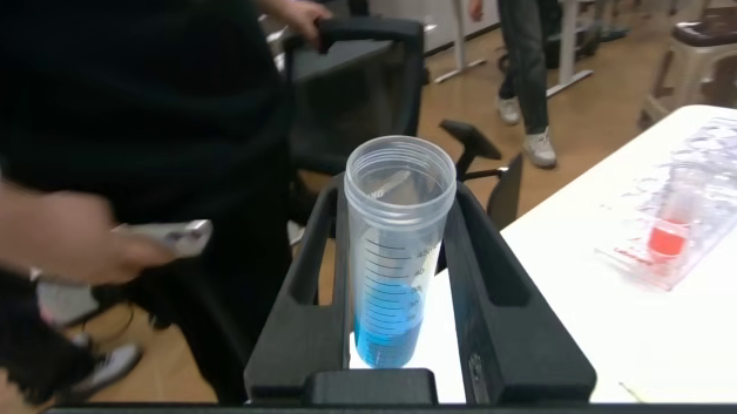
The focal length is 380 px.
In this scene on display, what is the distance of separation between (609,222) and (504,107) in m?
1.966

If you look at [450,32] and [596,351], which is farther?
[450,32]

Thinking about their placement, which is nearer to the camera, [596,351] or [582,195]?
[596,351]

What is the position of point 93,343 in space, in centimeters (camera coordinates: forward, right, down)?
(154.2, -114.1, 56.5)

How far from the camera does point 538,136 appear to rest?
1.791m

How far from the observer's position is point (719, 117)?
23.19 inches

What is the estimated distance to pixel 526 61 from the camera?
1716 millimetres

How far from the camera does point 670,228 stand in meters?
0.357

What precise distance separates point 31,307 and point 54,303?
23.58 inches

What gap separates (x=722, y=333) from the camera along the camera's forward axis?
33.1 cm

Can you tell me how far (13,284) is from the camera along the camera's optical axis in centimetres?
104.8

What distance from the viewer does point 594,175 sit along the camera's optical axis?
54.1 centimetres

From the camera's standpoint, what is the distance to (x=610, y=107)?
2115mm

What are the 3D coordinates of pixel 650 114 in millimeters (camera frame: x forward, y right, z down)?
(1854, 1383, -455)

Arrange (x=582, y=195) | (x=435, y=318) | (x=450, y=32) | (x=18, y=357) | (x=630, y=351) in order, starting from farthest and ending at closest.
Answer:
(x=450, y=32) → (x=18, y=357) → (x=582, y=195) → (x=435, y=318) → (x=630, y=351)

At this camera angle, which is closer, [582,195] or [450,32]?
[582,195]

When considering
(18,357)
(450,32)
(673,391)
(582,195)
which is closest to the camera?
(673,391)

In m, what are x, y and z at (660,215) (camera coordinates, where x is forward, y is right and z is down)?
(0.360, 0.276, 0.008)

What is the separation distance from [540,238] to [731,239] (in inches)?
7.30

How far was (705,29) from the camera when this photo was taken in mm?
1420

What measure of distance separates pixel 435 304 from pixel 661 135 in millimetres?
467

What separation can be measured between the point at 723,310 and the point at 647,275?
6.2 centimetres

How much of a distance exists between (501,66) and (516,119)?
3.129 ft
